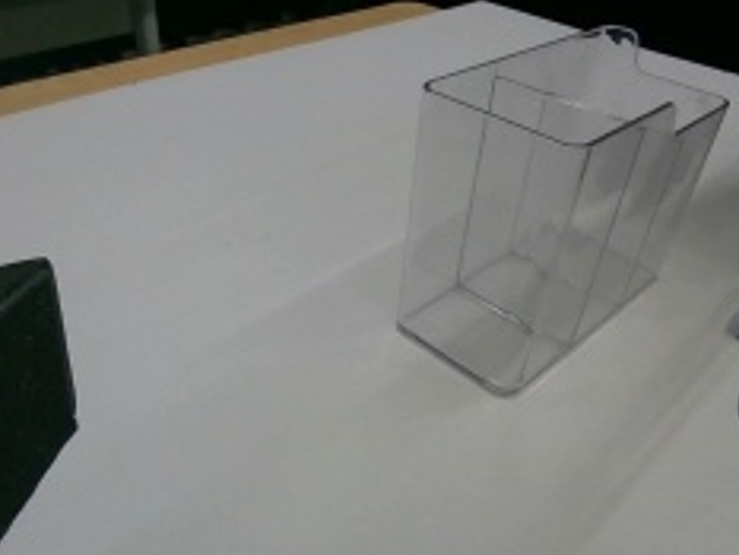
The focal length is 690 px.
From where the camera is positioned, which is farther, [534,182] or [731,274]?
[731,274]

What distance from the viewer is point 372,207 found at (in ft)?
1.219

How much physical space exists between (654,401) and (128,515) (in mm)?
193

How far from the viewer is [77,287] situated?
29.9cm

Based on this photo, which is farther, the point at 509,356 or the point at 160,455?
the point at 509,356

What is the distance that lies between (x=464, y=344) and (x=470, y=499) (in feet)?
0.210

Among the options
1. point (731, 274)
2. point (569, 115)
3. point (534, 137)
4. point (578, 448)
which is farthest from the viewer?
point (731, 274)

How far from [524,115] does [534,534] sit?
0.526 feet

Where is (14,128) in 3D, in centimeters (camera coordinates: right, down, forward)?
(-21.6, -9.0, 41.7)

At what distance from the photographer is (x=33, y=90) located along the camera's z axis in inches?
20.36

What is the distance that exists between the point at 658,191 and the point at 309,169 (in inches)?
7.91

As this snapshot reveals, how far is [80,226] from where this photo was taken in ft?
1.106

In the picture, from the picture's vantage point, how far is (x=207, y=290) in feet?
0.997

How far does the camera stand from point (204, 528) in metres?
0.205

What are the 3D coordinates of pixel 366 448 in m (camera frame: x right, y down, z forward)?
(-0.001, 0.059, 0.235)

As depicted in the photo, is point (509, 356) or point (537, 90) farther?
point (537, 90)

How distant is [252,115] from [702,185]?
0.284m

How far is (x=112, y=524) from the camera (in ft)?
0.669

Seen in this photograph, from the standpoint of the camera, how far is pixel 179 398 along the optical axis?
0.249 m

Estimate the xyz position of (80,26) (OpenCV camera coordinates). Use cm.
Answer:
(-74.1, -64.2, 178.1)

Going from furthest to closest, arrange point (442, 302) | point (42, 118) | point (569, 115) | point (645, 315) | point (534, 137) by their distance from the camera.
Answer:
point (42, 118), point (645, 315), point (569, 115), point (442, 302), point (534, 137)

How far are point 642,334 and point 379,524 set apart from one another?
0.499 feet

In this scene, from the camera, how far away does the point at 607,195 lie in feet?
0.746
